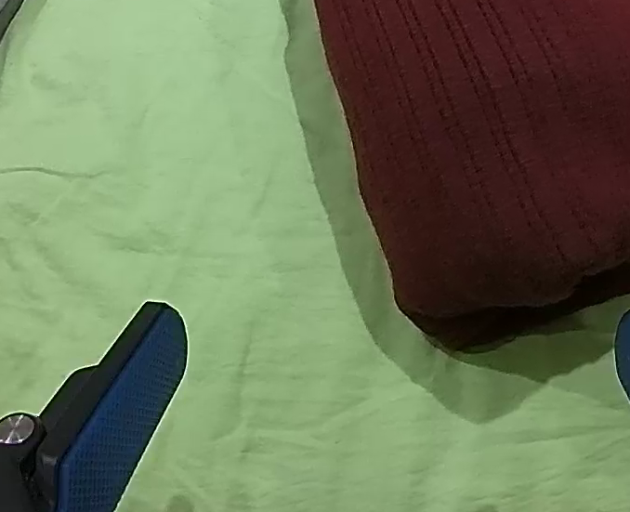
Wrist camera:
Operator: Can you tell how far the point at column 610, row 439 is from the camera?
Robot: 0.181 m
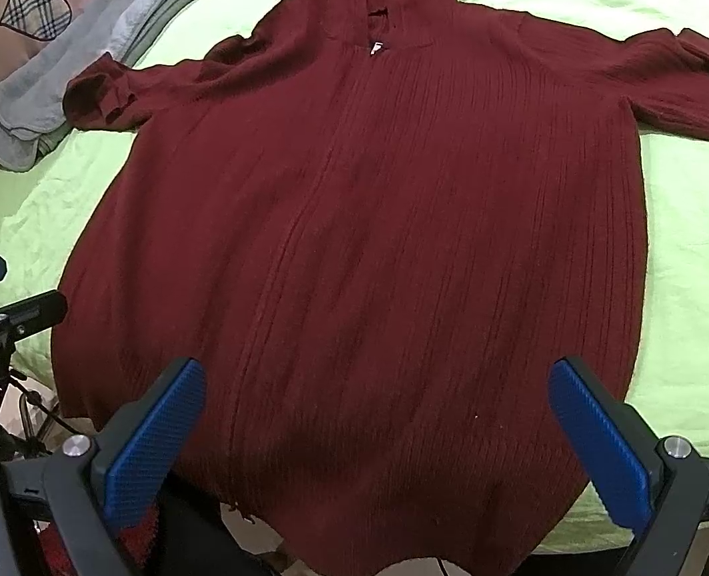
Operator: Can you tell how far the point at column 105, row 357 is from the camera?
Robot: 0.237 m
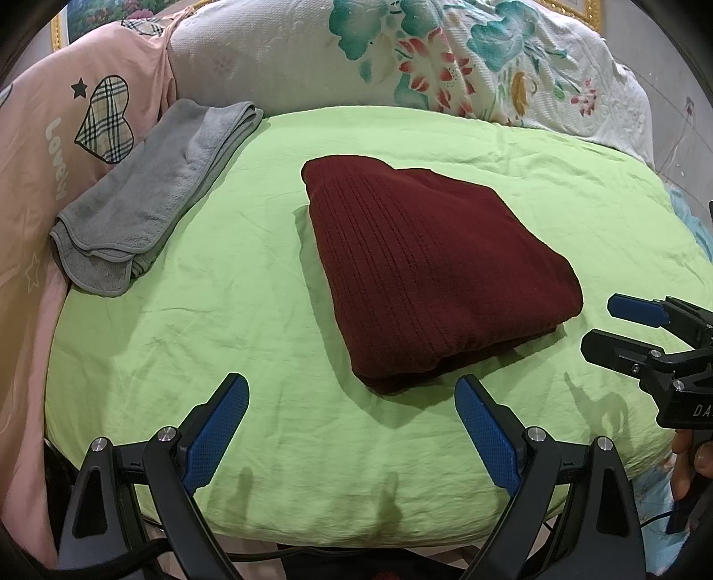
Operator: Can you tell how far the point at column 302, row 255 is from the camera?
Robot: 0.299 m
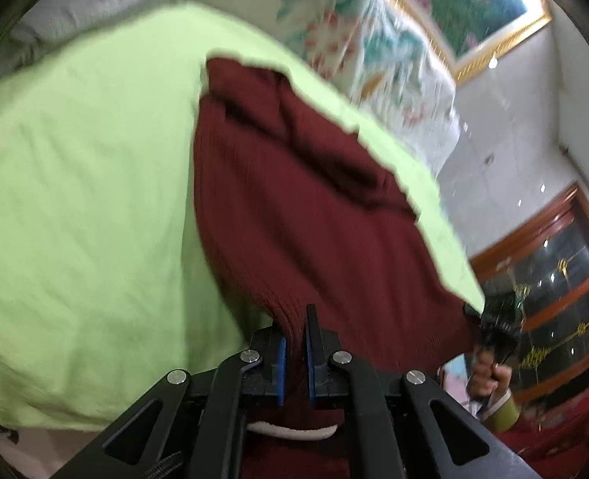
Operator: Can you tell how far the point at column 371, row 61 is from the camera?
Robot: 0.580 m
